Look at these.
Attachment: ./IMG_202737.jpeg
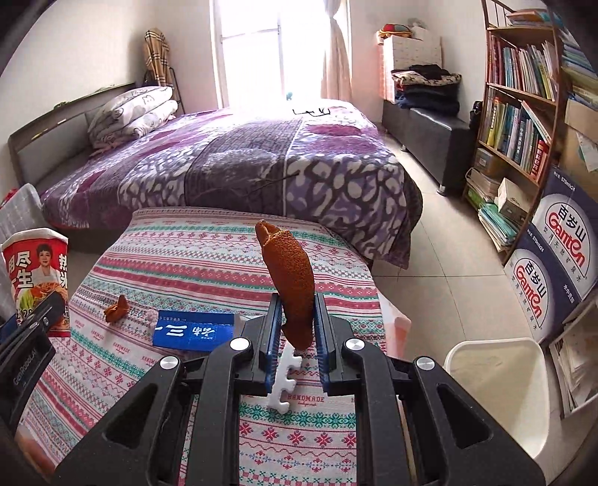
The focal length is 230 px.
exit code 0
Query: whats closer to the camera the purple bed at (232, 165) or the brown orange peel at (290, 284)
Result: The brown orange peel.
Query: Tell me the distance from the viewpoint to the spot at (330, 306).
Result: 30.0 cm.
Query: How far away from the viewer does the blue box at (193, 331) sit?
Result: 23.5 cm.
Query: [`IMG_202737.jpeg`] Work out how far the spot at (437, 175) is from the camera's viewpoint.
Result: 103.2 cm.
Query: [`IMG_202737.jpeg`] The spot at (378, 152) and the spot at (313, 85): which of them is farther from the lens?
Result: The spot at (313, 85).
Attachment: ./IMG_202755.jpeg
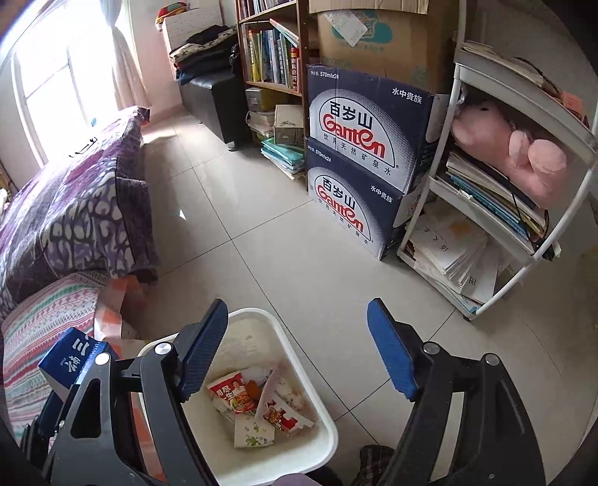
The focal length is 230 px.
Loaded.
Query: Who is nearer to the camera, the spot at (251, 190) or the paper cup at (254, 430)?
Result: The paper cup at (254, 430).
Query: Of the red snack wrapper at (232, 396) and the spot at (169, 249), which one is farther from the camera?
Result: The spot at (169, 249).
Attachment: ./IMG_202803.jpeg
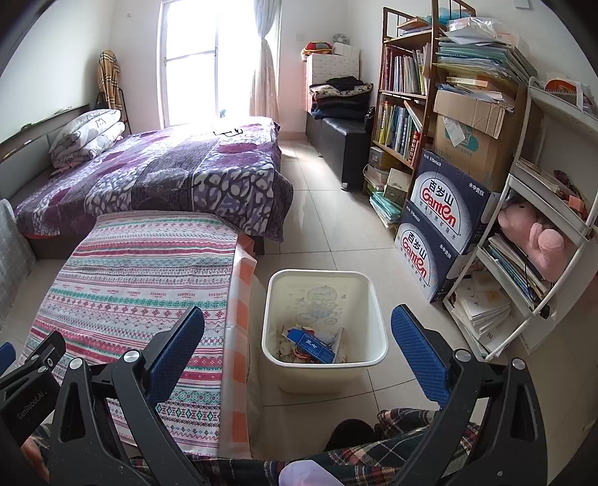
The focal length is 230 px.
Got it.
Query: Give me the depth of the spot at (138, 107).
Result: 192.2 cm.
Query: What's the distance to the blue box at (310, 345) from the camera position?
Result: 51.1 cm.
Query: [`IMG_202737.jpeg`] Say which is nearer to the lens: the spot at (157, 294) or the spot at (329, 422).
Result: The spot at (329, 422).
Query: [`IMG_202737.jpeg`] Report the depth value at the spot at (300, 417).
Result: 19.5 cm.
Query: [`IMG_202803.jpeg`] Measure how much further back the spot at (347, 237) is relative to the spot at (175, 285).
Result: 60.0 cm.
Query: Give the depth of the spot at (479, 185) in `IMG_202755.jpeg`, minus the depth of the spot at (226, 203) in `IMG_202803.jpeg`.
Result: -39.3 cm.
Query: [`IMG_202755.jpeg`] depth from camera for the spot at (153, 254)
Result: 48.2 cm.
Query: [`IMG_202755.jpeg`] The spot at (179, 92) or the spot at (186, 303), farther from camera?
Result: The spot at (179, 92).
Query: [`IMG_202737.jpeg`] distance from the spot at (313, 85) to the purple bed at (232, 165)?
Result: 211.9 cm.
